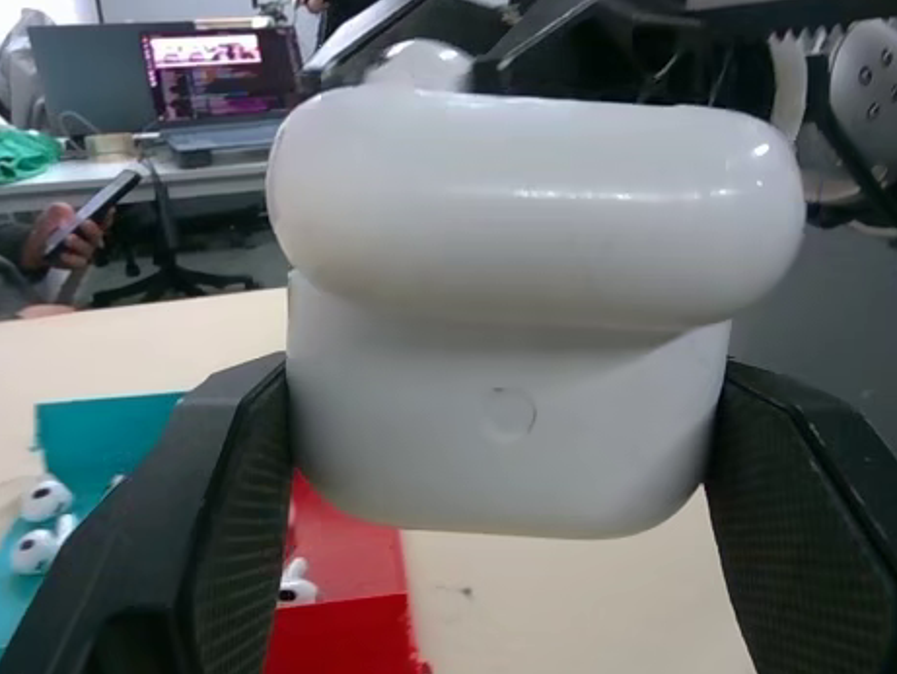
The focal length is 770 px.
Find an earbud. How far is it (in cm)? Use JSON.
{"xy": [45, 501], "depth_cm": 31.8}
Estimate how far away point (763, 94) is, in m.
0.16
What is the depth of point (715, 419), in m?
0.09
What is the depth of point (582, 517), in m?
0.09
